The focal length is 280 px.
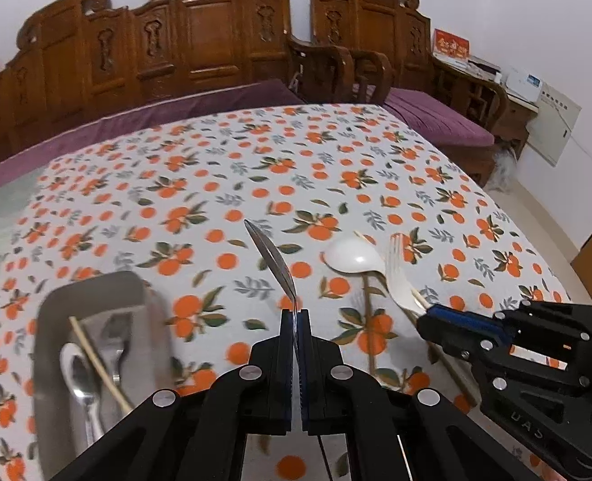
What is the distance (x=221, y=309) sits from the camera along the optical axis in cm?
24.6

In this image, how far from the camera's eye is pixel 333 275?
0.920 ft

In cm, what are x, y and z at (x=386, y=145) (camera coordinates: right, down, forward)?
(17.2, -18.3, 49.2)

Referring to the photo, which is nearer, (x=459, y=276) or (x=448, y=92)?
(x=459, y=276)

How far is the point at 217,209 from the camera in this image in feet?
1.114

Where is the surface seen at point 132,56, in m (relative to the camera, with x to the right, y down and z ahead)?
(-0.686, -0.783, 0.827)

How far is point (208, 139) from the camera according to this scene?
1.547 ft

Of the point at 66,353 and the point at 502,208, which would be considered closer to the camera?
the point at 66,353

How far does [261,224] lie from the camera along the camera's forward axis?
32.5 cm

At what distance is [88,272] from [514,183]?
202.1 cm

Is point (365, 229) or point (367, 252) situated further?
point (365, 229)

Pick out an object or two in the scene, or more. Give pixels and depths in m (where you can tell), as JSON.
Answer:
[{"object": "purple cushioned bench", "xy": [436, 118], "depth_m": 0.893}, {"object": "orange-print cloth", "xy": [187, 177], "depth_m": 0.387}, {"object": "metal tray", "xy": [48, 384]}, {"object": "metal spoon", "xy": [272, 259], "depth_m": 0.147}]

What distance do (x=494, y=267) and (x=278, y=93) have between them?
975 mm

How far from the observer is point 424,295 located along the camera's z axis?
26.6 cm

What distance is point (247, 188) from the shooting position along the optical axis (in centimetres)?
37.1

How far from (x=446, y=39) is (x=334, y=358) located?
71.41 inches

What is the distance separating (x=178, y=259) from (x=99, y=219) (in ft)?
0.536

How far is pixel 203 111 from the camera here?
0.852 meters
